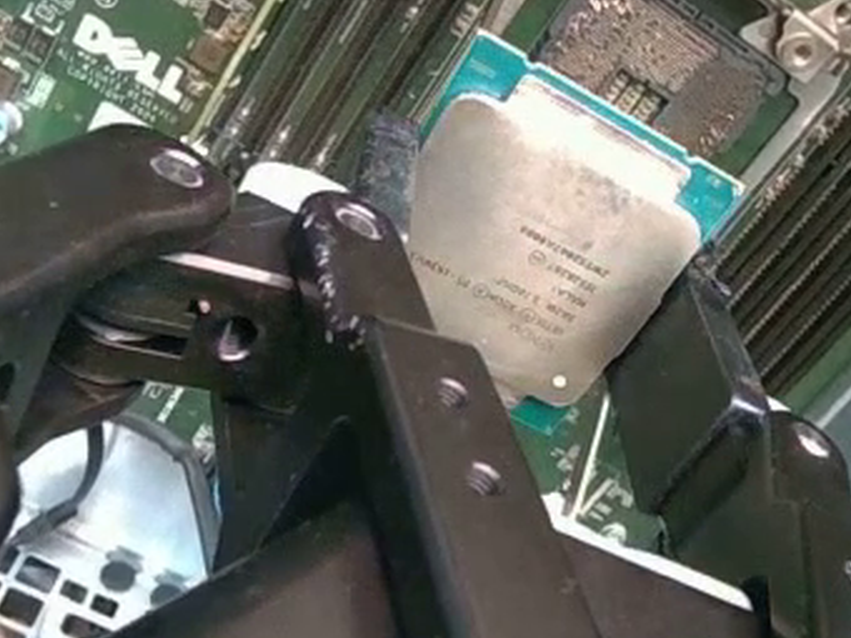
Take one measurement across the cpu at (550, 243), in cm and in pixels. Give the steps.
Real span ≈ 4.2 cm
Endpoints: (415, 163), (654, 306)
Span in the image = sqrt((654 - 415)^2 + (306 - 163)^2) = 279 px
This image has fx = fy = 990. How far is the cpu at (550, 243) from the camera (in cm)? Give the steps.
Distance from the camera = focal length * real span / span in the image = 990 * 4.2 / 279 = 14.9 cm
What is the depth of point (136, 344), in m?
0.101
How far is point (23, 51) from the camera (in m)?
0.226
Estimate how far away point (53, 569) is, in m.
0.300
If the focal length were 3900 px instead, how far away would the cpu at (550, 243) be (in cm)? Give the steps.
Distance from the camera = focal length * real span / span in the image = 3900 * 4.2 / 279 = 58.7 cm
